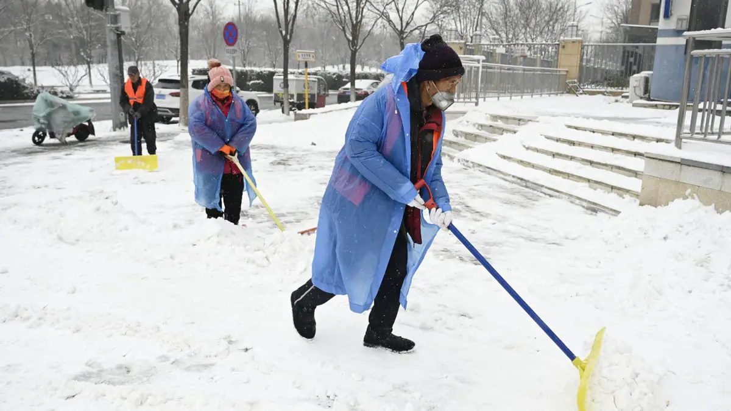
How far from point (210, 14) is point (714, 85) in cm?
6829

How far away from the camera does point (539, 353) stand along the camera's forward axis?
341 cm

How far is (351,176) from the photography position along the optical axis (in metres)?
2.97

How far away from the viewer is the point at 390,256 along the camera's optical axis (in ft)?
10.1

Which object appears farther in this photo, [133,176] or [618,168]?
[133,176]

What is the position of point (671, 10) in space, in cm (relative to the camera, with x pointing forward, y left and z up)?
(1388, -782, 499)

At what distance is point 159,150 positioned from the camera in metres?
11.5

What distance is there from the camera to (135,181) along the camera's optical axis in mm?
8359

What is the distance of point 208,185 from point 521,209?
3.97 m

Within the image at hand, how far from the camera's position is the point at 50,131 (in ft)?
39.3

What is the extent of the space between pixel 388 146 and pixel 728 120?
6955 millimetres

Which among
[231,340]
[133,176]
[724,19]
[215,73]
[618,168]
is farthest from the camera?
[724,19]

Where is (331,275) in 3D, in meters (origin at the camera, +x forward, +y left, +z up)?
(3.11, 0.20, -0.40)

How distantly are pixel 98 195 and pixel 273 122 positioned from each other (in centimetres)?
1190

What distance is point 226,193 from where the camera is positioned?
17.6 feet

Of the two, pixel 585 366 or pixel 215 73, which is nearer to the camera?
pixel 585 366

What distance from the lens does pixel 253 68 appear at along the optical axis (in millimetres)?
46531

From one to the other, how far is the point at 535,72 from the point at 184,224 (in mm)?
14443

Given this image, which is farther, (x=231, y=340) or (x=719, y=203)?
(x=719, y=203)

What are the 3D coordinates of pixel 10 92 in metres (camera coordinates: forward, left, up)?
(27.59, 18.02, 5.75)

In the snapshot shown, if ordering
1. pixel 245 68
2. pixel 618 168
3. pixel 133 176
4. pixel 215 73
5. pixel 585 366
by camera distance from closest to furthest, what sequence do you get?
pixel 585 366
pixel 215 73
pixel 618 168
pixel 133 176
pixel 245 68

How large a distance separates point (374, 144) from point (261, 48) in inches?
3100

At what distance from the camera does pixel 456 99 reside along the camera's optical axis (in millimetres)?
13594
